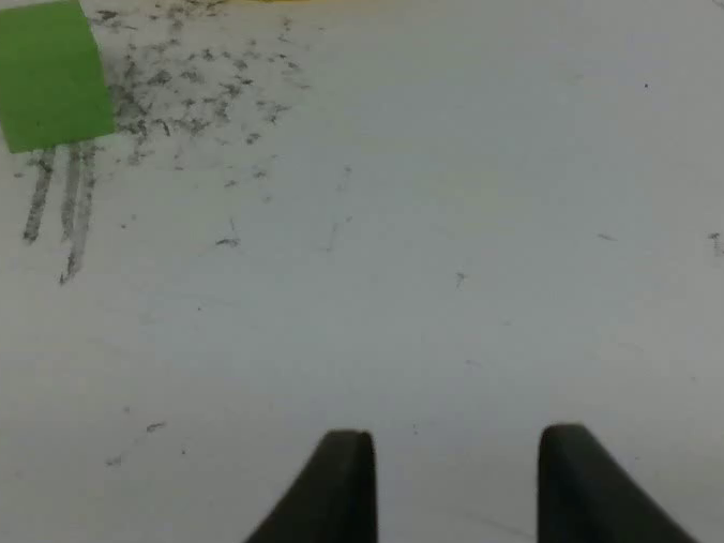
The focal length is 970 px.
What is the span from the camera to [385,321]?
28.5 cm

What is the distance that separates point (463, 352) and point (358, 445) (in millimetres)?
167

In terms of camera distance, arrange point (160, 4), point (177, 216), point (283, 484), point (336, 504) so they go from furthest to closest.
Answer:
point (160, 4) → point (177, 216) → point (283, 484) → point (336, 504)

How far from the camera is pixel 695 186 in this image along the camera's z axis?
0.332 metres

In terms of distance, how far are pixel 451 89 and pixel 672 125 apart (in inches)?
3.31

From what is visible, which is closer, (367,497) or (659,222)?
(367,497)

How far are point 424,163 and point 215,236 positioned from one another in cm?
7.8

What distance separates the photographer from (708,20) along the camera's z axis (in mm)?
411

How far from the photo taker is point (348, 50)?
0.385 meters

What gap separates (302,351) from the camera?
10.85 inches

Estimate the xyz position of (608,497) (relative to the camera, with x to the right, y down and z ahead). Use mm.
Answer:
(24, 22, 95)

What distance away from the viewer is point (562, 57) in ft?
1.273

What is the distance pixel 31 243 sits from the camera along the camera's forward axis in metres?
0.303

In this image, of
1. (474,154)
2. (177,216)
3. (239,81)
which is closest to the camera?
(177,216)

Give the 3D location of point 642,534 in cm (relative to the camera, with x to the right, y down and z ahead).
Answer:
(2.5, 2.4, 8.8)

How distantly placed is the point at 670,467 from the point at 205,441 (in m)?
0.121

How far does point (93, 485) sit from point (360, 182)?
13.5cm

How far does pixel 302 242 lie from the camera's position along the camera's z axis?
307mm

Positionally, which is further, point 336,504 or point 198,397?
point 198,397

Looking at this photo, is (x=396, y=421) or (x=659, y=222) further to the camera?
(x=659, y=222)

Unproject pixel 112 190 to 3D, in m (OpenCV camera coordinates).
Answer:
(-0.081, -0.027, 0.322)

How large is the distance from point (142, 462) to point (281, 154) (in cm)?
12.8

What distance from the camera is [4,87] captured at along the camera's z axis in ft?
1.045
